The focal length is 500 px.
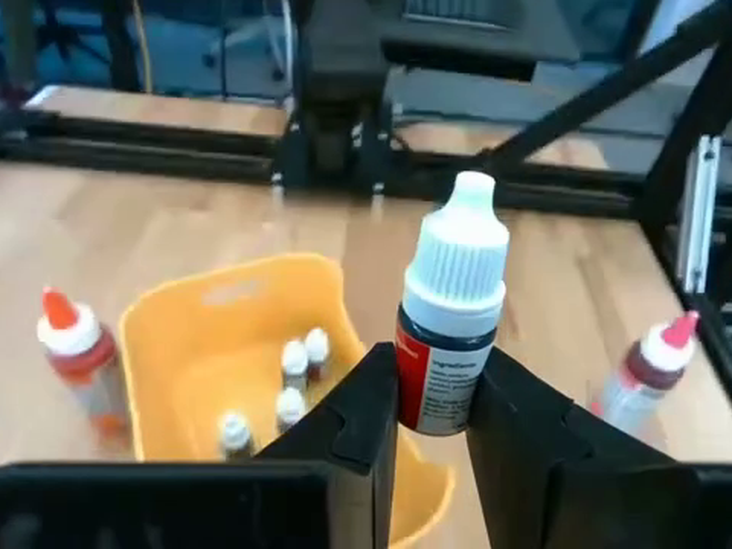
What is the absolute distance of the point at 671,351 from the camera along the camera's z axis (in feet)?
0.961

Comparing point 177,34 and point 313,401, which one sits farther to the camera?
point 177,34

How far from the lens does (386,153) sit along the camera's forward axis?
0.543m

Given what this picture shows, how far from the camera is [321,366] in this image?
0.356m

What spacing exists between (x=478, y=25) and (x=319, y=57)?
459 mm

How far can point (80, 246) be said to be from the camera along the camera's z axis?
0.460 m

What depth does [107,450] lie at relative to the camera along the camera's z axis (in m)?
0.326

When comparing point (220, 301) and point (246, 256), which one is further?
point (246, 256)

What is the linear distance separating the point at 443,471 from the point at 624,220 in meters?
0.422

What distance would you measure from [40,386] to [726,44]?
62.3cm

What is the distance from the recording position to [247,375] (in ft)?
1.212

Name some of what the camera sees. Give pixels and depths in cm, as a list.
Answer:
- food coloring bottle [449, 330]: 8.2 cm

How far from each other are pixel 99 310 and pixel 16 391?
0.082 meters

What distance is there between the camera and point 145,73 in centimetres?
204.9

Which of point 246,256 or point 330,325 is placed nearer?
point 330,325

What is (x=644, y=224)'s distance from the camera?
54.2 cm

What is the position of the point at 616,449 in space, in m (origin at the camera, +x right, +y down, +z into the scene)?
(0.031, 0.022, 0.060)

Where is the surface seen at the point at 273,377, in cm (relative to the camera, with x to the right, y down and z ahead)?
(-6.8, 7.7, 37.0)
